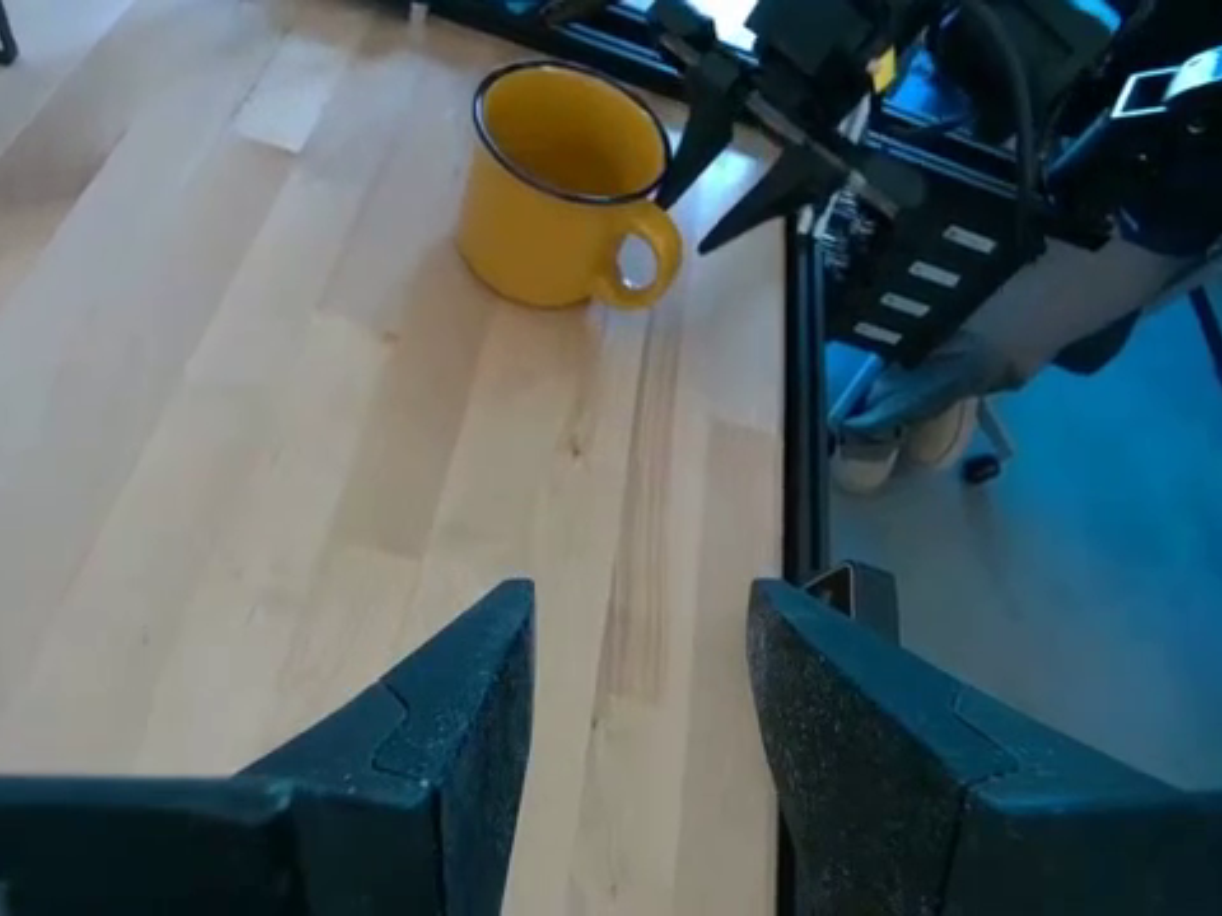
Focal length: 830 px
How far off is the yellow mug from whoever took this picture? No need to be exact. It's about 51 cm away.
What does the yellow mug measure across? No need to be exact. Somewhere near 11 cm.
